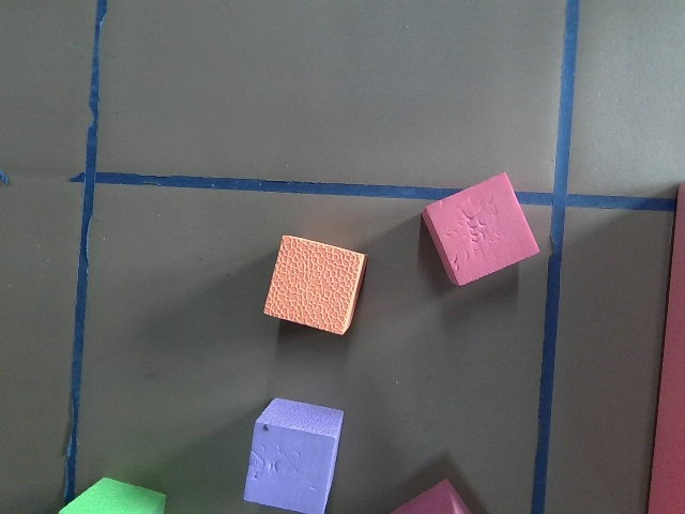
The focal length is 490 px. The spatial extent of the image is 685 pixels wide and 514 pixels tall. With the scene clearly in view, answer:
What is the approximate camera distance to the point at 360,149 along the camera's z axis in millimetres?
411

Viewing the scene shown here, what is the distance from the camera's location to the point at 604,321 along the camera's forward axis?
0.391m

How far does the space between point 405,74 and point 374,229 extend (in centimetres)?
13.0

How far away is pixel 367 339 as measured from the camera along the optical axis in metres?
0.411

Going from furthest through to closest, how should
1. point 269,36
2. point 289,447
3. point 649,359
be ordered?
point 269,36
point 649,359
point 289,447

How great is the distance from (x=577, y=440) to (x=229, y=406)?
0.286m

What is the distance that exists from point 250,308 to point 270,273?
3.4 cm

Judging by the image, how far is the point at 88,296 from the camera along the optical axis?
0.437 m

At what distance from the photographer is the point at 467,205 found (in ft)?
1.134

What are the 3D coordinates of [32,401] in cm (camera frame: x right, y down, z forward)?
(-27.9, 13.1, 44.3)

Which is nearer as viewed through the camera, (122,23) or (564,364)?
(564,364)

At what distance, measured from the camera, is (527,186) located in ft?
1.303

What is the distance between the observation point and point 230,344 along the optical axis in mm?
423

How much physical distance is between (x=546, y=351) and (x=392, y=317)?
4.93 inches

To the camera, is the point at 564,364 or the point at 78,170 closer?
the point at 564,364

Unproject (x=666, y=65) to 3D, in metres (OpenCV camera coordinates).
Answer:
(0.253, -0.148, 0.386)

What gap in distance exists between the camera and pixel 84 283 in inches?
17.23

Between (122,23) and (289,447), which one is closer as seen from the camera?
(289,447)

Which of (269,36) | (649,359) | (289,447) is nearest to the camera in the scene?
(289,447)

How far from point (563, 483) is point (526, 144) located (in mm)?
273

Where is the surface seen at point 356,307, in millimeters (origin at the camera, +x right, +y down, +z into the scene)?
(11, 44, 411)

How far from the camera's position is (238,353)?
422 mm

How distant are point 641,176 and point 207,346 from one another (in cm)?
38.0
